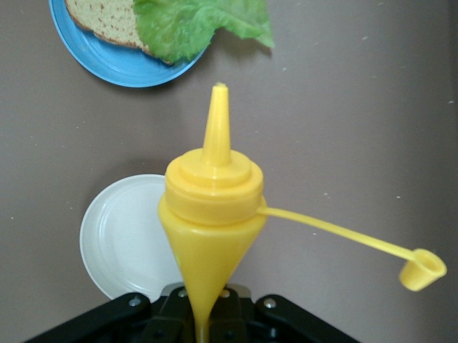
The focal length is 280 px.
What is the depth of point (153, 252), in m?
0.389
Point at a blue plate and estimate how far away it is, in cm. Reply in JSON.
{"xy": [126, 67], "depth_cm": 33.1}
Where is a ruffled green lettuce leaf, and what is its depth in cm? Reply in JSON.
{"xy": [177, 28], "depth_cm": 31.3}
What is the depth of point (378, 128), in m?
0.358
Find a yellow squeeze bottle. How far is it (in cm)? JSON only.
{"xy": [213, 210], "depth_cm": 9.6}
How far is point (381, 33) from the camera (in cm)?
33.5
